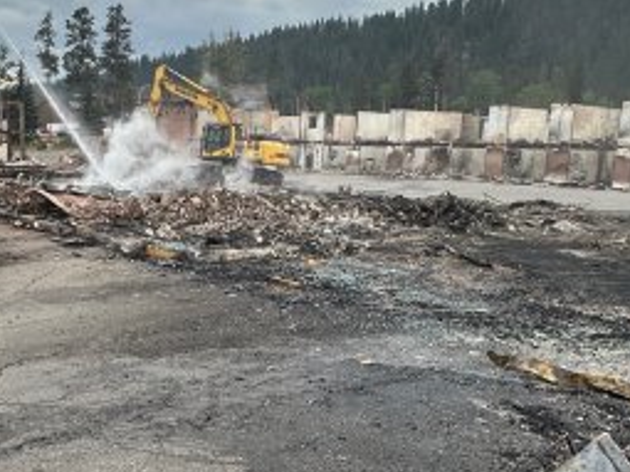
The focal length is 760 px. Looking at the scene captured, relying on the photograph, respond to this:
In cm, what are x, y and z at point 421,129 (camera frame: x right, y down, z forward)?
(771, -820, 6294)

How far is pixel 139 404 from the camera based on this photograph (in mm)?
5544

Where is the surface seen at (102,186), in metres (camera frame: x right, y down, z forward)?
(-6.47, -1.49, 22.34)

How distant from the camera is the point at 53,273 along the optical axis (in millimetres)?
10394

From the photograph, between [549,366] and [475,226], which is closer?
[549,366]

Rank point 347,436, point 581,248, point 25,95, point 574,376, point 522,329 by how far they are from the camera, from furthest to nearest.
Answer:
point 25,95 → point 581,248 → point 522,329 → point 574,376 → point 347,436

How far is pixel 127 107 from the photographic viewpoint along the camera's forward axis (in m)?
76.3

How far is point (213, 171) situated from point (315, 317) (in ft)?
61.0

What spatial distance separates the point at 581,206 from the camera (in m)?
28.2

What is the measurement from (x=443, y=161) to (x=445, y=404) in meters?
50.7

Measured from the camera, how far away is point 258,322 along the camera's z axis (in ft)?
26.9

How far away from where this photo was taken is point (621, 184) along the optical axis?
46476 millimetres

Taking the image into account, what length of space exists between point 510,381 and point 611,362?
1.29 meters

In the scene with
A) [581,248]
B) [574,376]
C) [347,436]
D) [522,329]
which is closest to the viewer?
[347,436]

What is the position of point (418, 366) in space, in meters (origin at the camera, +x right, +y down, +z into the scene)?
(0.84, 1.15, 6.89)

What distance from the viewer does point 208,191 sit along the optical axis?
21215 mm

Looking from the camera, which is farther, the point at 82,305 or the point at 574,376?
the point at 82,305

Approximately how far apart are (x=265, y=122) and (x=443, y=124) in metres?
17.1

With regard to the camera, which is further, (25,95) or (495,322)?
(25,95)

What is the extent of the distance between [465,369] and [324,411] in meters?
1.74

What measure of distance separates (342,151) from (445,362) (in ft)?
179

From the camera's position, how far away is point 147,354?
269 inches

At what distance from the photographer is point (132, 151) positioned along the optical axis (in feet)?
91.3
